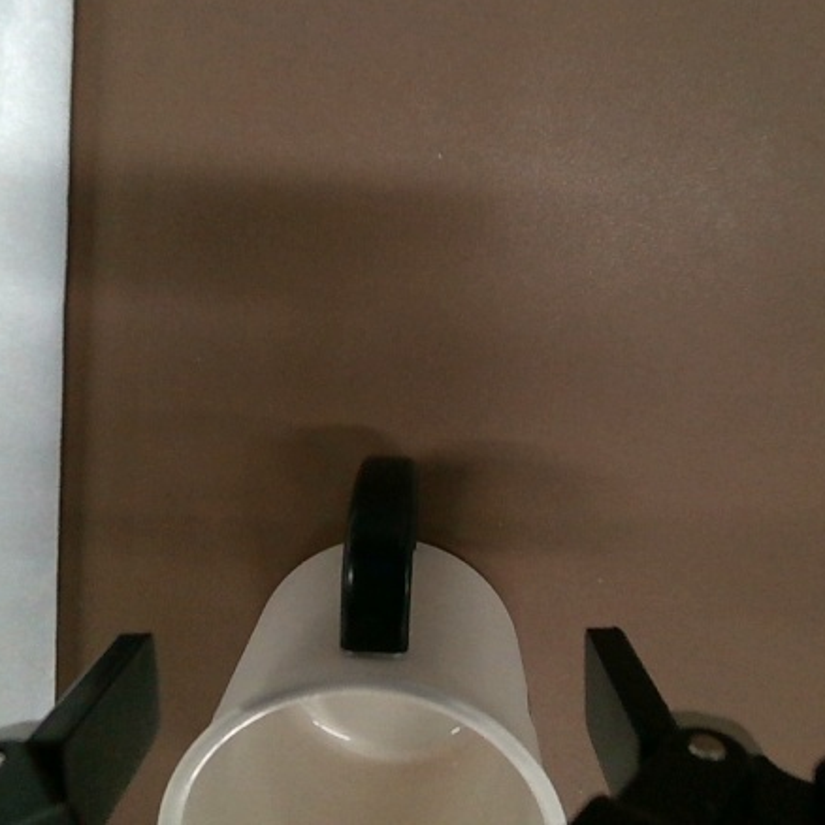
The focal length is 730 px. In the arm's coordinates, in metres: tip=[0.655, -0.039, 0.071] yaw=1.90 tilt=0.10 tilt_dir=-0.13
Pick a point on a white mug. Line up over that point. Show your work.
White mug: at (326, 735)
Where the gripper would land: (376, 621)
Offset right in the image ≈ -0.026 m
Offset up in the image ≈ -0.085 m
Image right, in the arm's axes = (cos(yaw), sin(yaw)) = (cos(1.90), sin(1.90)) = (-0.323, 0.946)
Image up, in the arm's axes = (-sin(yaw), cos(yaw)) = (-0.946, -0.323)
Move = offset right · image right + offset up · image up = -0.026 · (-0.323, 0.946) + (-0.085) · (-0.946, -0.323) = (0.089, 0.003) m
Goal = tip + move = (0.655, -0.039) + (0.089, 0.003) = (0.744, -0.036) m
Length of the move = √(0.089² + 0.003²) = 0.089 m
Lined up before the move (within 0.02 m)? 0.089 ≥ 0.02, so no
